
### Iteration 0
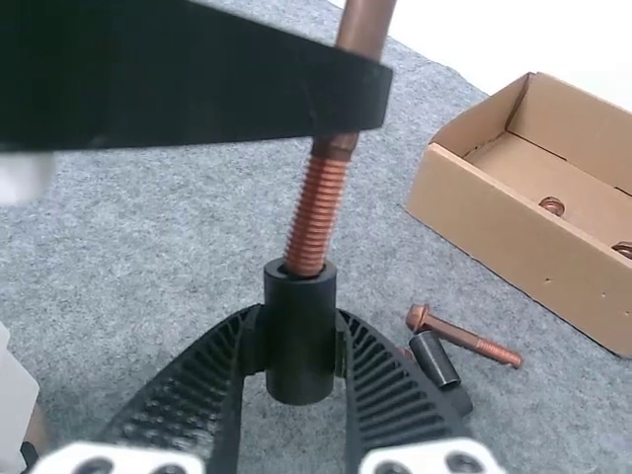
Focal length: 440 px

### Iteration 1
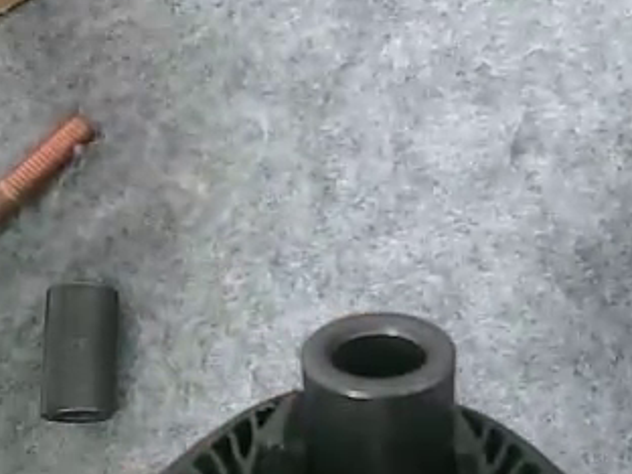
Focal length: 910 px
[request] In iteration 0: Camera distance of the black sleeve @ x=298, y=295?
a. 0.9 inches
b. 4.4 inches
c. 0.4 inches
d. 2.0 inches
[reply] b. 4.4 inches
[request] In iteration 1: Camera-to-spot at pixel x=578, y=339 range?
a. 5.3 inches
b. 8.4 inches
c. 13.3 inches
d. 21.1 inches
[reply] b. 8.4 inches
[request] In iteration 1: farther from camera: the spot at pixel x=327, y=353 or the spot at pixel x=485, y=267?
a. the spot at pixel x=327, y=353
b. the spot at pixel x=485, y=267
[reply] b. the spot at pixel x=485, y=267
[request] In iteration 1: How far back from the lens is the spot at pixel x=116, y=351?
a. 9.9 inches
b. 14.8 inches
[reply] a. 9.9 inches
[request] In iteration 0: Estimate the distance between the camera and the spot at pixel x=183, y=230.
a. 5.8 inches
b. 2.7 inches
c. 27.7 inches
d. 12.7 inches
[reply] d. 12.7 inches
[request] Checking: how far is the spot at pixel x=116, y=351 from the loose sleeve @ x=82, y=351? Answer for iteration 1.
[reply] 0.4 inches
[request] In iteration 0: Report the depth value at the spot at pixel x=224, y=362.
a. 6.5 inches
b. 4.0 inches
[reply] b. 4.0 inches
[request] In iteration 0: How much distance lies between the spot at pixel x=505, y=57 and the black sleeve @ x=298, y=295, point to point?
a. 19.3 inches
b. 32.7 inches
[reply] a. 19.3 inches
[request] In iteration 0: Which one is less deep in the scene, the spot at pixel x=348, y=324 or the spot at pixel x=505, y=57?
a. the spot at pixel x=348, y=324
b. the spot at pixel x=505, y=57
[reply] a. the spot at pixel x=348, y=324
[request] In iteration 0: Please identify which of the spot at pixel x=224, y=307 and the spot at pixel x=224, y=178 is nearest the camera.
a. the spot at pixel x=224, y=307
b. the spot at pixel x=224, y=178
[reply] a. the spot at pixel x=224, y=307
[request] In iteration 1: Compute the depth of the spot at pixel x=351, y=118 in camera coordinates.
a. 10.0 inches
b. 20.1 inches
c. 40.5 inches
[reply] a. 10.0 inches
